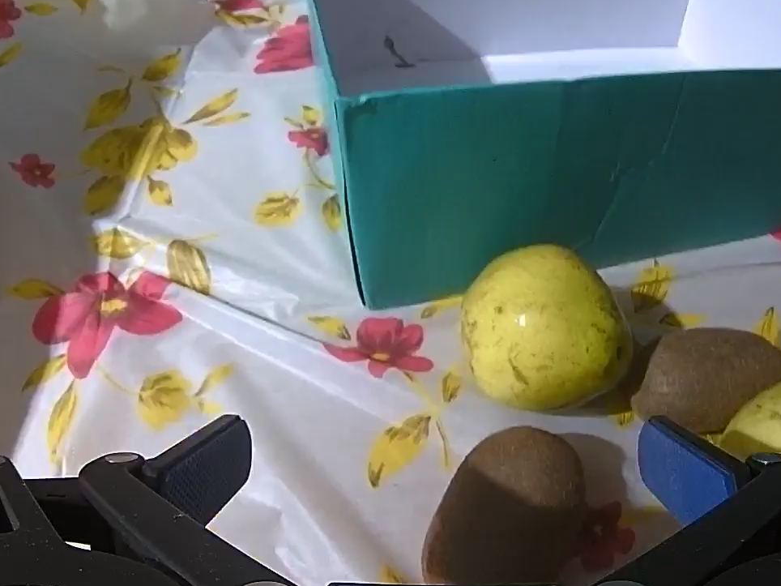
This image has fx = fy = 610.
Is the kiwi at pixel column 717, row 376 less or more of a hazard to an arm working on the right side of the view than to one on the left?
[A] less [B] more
[B]
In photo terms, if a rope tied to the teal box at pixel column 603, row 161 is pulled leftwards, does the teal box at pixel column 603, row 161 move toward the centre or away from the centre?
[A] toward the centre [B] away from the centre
[A]
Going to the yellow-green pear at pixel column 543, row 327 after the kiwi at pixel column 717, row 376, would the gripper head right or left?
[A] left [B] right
[A]
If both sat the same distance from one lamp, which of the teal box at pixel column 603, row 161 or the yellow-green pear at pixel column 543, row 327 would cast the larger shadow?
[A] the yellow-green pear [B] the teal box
[B]
